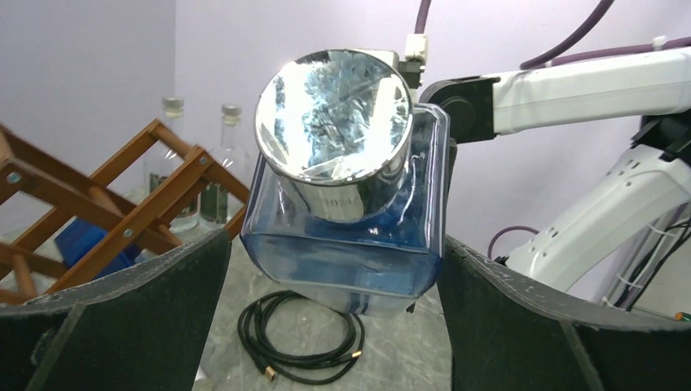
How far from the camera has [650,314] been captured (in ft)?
2.280

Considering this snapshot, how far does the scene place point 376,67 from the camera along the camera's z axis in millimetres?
82

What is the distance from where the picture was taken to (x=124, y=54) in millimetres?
664

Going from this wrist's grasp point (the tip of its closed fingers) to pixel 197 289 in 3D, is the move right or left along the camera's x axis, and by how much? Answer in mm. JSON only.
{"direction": "left", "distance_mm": 43}

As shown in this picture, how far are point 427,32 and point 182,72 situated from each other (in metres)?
0.540

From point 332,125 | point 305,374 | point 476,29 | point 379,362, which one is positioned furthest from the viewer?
point 476,29

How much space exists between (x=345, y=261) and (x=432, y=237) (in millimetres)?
25

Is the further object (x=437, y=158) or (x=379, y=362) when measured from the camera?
(x=379, y=362)

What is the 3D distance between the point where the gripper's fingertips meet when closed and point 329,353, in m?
0.341

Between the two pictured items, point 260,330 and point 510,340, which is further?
point 260,330

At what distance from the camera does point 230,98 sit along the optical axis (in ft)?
2.545

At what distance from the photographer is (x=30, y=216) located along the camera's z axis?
1.908ft

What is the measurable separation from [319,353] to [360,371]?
5.7 centimetres

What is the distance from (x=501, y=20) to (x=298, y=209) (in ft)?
2.080

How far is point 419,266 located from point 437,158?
0.033 meters

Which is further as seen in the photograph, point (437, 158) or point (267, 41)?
point (267, 41)

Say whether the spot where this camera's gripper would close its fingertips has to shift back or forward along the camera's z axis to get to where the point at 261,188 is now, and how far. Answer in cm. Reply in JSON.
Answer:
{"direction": "back", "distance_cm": 4.4}

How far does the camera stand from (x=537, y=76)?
318 millimetres

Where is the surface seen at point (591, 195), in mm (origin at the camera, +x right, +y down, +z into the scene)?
(266, -2, 376)

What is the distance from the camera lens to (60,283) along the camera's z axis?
1.064 ft

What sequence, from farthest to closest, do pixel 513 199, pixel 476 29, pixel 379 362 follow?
pixel 513 199, pixel 476 29, pixel 379 362

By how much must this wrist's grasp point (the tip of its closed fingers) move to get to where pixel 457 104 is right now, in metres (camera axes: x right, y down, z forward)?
(0.108, -0.102, 0.168)

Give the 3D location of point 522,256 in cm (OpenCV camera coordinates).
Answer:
(20.9, 6.9, 41.1)

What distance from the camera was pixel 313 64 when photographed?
3.25 inches

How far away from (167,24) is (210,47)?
98mm

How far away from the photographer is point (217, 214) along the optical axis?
63.0 centimetres

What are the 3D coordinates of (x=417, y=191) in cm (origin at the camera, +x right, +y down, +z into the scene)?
(2.1, -0.2, 10.1)
